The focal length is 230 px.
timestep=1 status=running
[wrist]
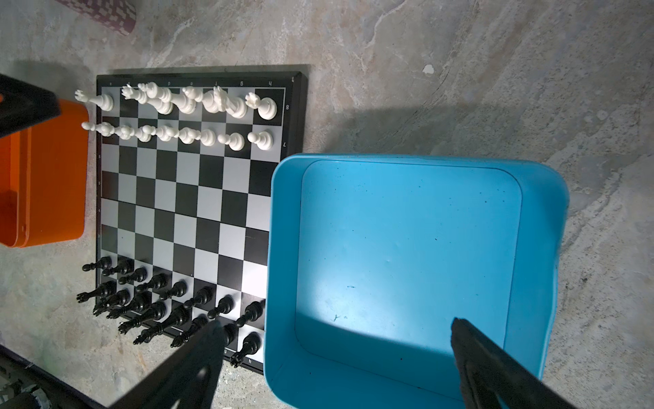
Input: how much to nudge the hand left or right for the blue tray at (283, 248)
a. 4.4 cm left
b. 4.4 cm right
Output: a
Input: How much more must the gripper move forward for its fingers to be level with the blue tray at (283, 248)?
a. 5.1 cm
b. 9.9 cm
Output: b
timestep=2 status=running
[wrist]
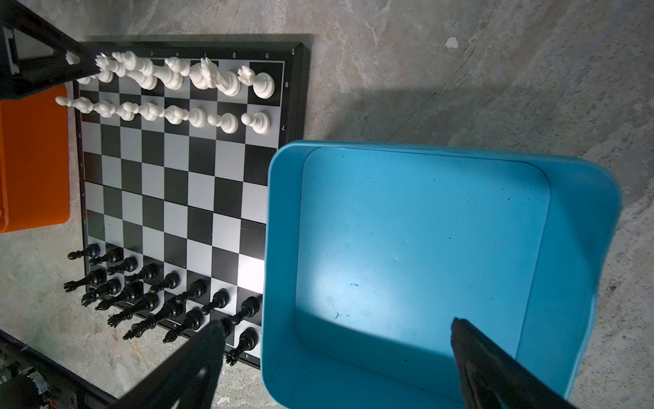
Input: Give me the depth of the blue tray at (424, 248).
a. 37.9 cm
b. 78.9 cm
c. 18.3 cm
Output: c
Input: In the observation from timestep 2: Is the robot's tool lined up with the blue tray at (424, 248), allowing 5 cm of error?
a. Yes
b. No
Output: b
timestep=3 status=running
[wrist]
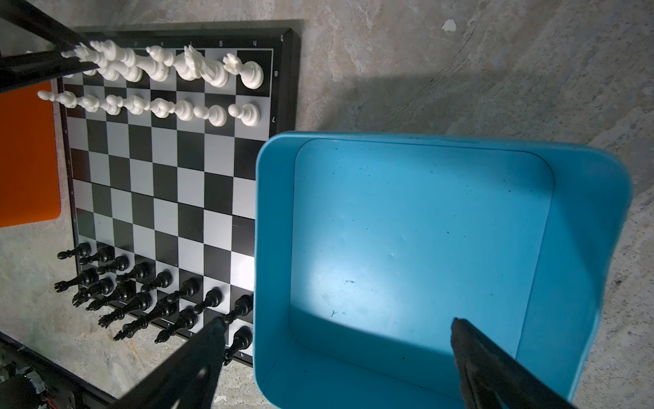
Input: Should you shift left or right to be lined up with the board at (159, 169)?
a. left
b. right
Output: a
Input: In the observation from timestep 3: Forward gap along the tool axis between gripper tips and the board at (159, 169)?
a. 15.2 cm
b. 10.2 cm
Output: a
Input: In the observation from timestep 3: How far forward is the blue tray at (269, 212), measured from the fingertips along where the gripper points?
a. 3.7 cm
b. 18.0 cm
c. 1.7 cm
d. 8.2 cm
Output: d
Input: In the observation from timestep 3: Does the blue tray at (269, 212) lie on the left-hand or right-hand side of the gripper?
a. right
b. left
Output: b
